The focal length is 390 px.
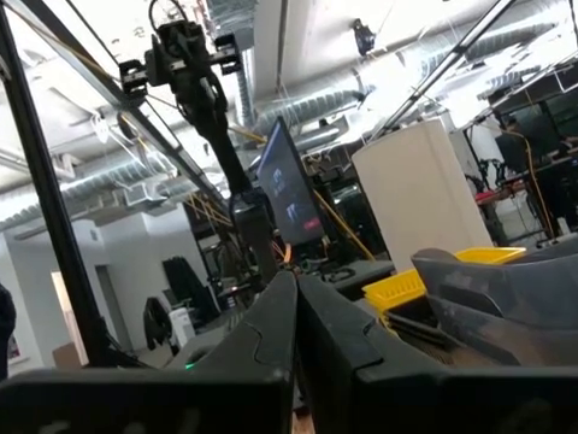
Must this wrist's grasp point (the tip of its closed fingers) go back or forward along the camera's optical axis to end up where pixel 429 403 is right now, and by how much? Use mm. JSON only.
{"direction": "back", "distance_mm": 69}

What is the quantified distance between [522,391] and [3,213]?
15.875ft

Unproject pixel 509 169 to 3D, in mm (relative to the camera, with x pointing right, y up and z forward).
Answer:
(2062, 444, 3797)

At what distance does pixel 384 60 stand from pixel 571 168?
199.3 centimetres

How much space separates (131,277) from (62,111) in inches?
89.31

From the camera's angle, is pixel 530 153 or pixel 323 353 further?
pixel 530 153

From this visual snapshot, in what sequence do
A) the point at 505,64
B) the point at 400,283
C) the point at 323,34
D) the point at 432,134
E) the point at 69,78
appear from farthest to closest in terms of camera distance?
the point at 505,64 → the point at 323,34 → the point at 69,78 → the point at 432,134 → the point at 400,283

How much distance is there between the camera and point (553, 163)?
3.66 meters

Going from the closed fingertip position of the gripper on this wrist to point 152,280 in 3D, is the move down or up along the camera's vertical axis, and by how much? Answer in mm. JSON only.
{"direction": "down", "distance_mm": 757}

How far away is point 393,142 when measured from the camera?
622mm

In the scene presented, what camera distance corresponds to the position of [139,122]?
248.3cm

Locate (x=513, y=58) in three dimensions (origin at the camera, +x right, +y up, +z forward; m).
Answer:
(2.567, 1.816, 4.651)

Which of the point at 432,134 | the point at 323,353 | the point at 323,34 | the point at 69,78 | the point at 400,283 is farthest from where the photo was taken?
the point at 323,34

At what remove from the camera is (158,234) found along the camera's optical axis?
4775 millimetres

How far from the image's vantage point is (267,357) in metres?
0.06

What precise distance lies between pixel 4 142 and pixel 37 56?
1117 mm

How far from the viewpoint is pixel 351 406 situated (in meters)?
0.06

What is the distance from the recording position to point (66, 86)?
8.979 ft

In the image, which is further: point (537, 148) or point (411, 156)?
point (537, 148)

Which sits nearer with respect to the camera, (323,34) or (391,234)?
(391,234)

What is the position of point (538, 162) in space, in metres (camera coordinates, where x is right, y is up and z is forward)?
(2.291, 0.503, 3.744)

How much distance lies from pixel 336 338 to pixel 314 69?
421.9 centimetres

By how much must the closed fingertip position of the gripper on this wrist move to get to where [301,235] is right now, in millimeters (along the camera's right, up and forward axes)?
(38, -46, 1253)

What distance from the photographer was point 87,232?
184.02 inches

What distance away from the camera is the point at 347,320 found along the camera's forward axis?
0.249ft

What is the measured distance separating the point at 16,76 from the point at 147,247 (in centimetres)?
420.2

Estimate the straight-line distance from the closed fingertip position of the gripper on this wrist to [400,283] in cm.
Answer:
40.8
